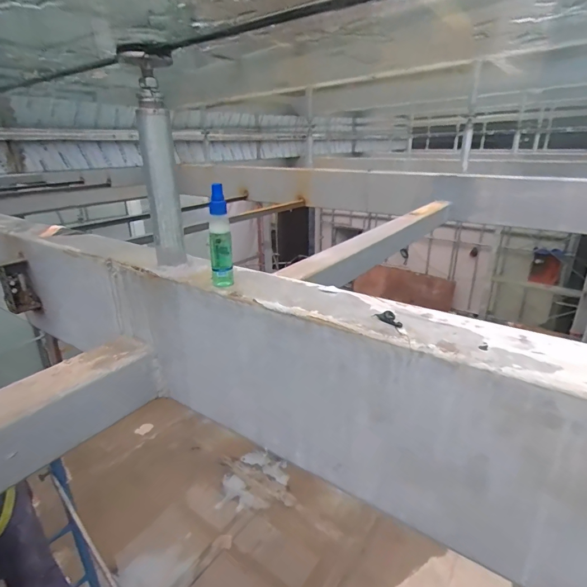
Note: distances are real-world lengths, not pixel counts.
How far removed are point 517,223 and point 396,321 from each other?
1.959 meters

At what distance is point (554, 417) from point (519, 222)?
1.991 meters

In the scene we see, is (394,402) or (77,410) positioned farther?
(77,410)

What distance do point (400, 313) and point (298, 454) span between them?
0.245 metres

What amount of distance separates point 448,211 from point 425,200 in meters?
0.136

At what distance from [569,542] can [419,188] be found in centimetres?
200.5

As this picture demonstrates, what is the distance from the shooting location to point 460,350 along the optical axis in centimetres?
36.1

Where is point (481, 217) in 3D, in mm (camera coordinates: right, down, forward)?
(1023, -412, 2087)

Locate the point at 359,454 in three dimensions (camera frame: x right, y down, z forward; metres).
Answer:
(0.079, 0.193, 0.460)

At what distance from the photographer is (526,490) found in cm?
35.5

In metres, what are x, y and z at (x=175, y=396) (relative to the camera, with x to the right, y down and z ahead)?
(-0.204, 0.177, 0.662)

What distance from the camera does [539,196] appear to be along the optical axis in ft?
6.253

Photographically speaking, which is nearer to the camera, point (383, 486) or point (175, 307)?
point (383, 486)

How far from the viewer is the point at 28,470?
1.712 feet

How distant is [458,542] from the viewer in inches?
16.46

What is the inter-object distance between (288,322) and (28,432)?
379mm

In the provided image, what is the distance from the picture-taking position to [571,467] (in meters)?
0.324

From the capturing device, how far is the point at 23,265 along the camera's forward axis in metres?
0.855

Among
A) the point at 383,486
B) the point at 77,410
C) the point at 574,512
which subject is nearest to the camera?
the point at 574,512

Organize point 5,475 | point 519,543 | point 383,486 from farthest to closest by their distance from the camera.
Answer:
point 5,475 > point 383,486 > point 519,543

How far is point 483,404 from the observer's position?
0.352 meters

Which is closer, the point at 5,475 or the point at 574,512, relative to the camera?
the point at 574,512

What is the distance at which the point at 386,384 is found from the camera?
1.345 feet
